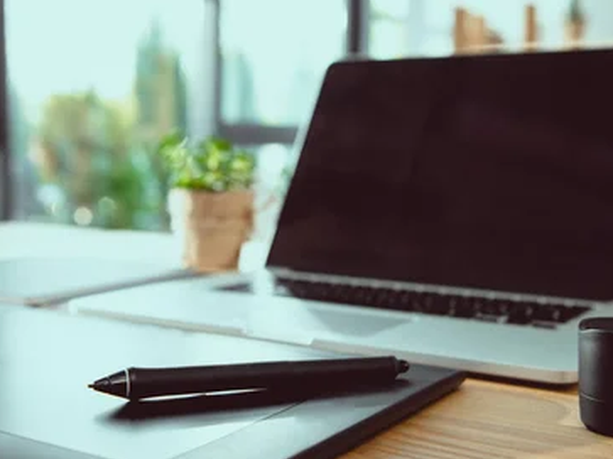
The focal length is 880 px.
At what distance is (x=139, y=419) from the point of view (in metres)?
0.49

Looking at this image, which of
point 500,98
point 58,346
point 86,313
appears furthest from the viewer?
point 500,98

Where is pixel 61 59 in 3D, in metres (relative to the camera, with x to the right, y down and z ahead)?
(-0.74, -0.52, 2.64)

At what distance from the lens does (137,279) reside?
1009 mm

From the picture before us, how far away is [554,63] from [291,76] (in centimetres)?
286

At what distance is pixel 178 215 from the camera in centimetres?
121

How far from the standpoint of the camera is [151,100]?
310cm

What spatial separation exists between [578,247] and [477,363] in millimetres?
313

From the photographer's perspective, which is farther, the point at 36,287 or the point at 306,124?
the point at 306,124

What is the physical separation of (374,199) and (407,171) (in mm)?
51

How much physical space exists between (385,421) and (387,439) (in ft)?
0.04

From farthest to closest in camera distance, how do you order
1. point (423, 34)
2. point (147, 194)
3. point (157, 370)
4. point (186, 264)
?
point (423, 34) → point (147, 194) → point (186, 264) → point (157, 370)

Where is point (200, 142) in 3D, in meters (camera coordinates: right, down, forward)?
(-0.15, -0.12, 1.24)

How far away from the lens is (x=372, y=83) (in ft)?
3.59

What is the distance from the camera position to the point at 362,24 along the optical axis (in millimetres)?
4216

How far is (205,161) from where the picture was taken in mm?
1218

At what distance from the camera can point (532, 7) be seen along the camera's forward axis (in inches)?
135

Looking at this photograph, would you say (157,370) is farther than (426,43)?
No

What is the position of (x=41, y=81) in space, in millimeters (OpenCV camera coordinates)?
(-772, -430, 2527)

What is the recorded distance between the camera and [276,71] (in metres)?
3.70

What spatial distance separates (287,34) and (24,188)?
1722 mm

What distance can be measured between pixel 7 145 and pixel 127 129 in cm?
80

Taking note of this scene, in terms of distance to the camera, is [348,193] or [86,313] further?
[348,193]
